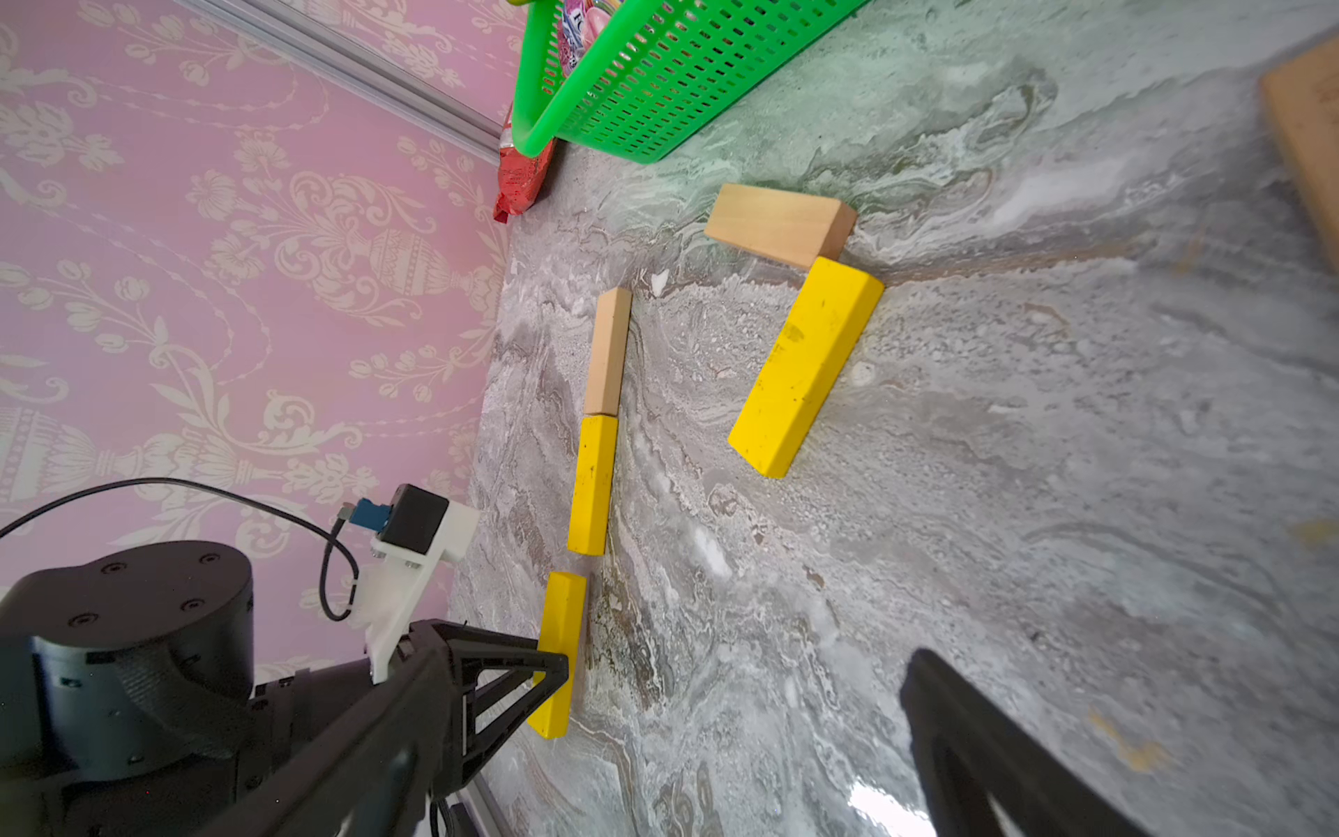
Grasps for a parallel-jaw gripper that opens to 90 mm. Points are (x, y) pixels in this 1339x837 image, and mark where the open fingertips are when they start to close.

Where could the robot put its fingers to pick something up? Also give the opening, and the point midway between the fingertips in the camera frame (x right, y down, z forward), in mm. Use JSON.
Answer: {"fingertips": [[741, 289], [894, 225]], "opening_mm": 85, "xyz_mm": [66, -66, 226]}

